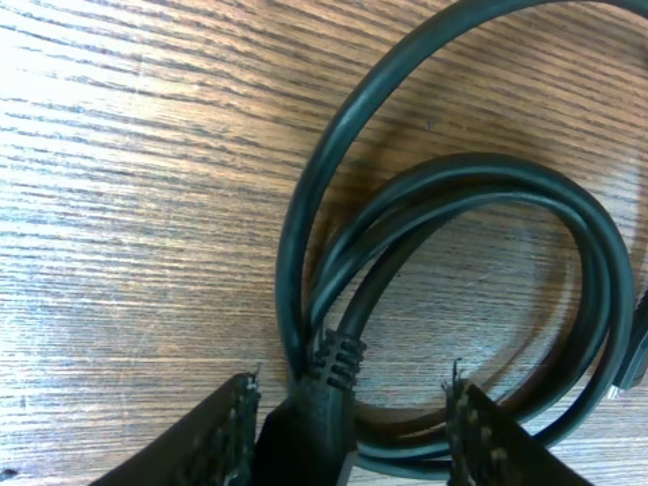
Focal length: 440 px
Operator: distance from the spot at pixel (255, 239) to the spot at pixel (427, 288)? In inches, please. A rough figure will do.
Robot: Approx. 2 inches.
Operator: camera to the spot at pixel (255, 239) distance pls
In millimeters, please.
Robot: Approx. 107 millimeters.
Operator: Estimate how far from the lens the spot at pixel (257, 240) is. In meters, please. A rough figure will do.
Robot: Approx. 0.11 meters.
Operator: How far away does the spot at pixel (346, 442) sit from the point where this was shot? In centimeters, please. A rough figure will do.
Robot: Approx. 9 centimeters.
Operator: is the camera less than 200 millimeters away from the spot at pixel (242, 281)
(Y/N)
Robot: Y.
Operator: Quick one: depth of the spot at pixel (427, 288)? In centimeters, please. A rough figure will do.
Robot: Approx. 12 centimeters.
